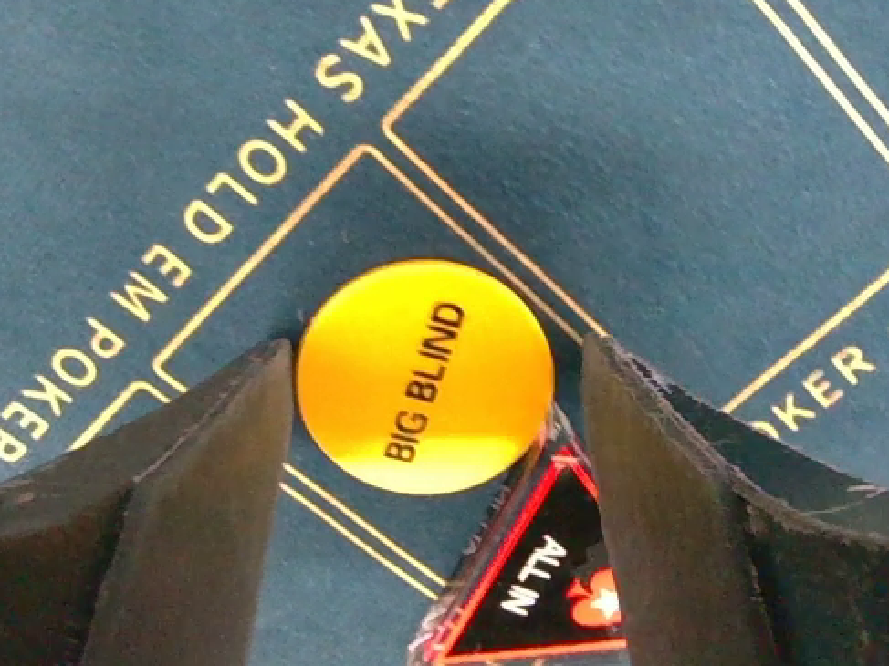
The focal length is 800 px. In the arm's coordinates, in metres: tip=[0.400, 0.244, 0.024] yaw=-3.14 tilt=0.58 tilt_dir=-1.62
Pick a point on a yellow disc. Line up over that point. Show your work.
Yellow disc: pixel (426, 356)
Going straight down, the gripper lands at: (427, 391)
Gap right in the image ≈ -0.001 m
Gap up in the image ≈ 0.007 m
Image right, in the arm's axes = (cos(yaw), sin(yaw)) = (cos(-3.14), sin(-3.14)) = (-1.000, -0.002)
Image up, in the arm's axes = (-sin(yaw), cos(yaw)) = (0.002, -1.000)
Move = gap right · image right + gap up · image up = -0.001 · (-1.000, -0.002) + 0.007 · (0.002, -1.000) = (0.001, -0.007) m
New position = tip + move = (0.400, 0.244) + (0.001, -0.007) = (0.401, 0.237) m
Distance to move = √(0.001² + (-0.007)²) = 0.007 m
Lined up to begin with (within 0.02 m)? 0.007 < 0.02, so yes
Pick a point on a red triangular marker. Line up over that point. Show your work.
Red triangular marker: pixel (522, 619)
Going straight down, the gripper lands at: (427, 391)
Gap right in the image ≈ 0.020 m
Gap up in the image ≈ -0.053 m
Image right, in the arm's axes = (cos(yaw), sin(yaw)) = (cos(-3.14), sin(-3.14)) = (-1.000, -0.002)
Image up, in the arm's axes = (-sin(yaw), cos(yaw)) = (0.002, -1.000)
Move = gap right · image right + gap up · image up = 0.020 · (-1.000, -0.002) + (-0.053) · (0.002, -1.000) = (-0.020, 0.053) m
New position = tip + move = (0.400, 0.244) + (-0.020, 0.053) = (0.380, 0.297) m
Distance to move = √((-0.020)² + 0.053²) = 0.057 m
Lined up to begin with (within 0.02 m)? 0.057 ≥ 0.02, so no
